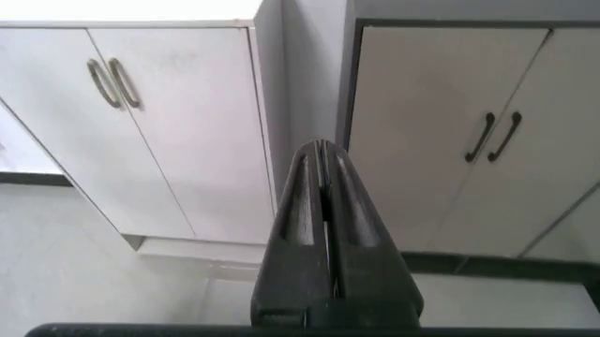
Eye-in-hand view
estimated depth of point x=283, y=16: 77.6 cm.
